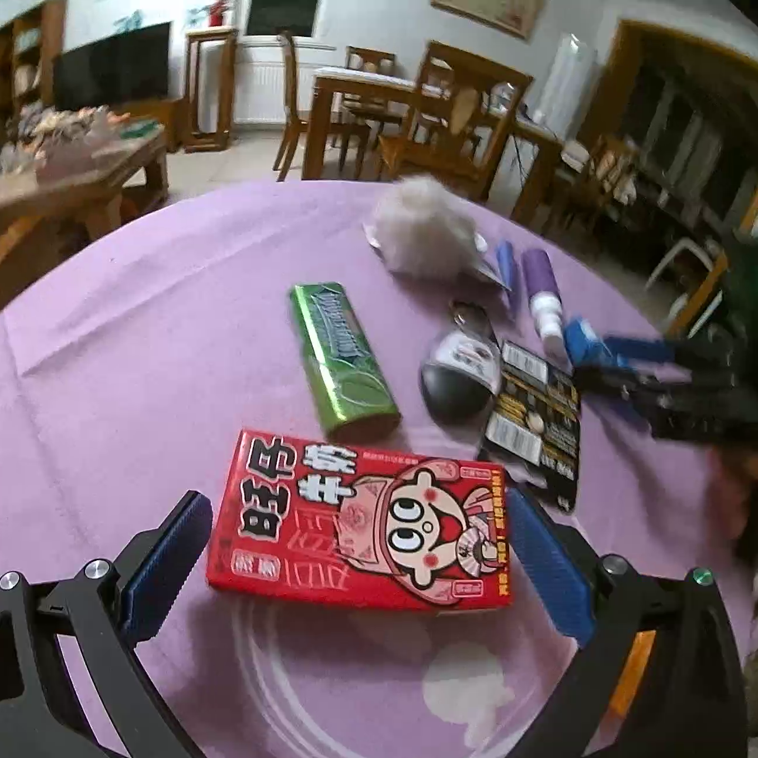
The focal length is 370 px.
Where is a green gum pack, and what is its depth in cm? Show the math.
Position in the image: (345, 361)
Opposite edges: (307, 374), (369, 346)
Apparent size = sqrt((369 - 307)^2 + (374 - 346)^2) = 68 px
Real size ≈ 3.2 cm
Depth = focal length * real size / apparent size = 370 * 3.2 / 68 = 17.4 cm
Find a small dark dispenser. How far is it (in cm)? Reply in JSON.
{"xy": [459, 382], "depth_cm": 17.0}
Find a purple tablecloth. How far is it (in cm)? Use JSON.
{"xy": [101, 364], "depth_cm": 14.7}
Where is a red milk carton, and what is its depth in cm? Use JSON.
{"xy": [359, 523], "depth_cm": 10.7}
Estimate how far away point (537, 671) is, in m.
0.103
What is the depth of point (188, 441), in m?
0.137
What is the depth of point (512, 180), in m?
2.684
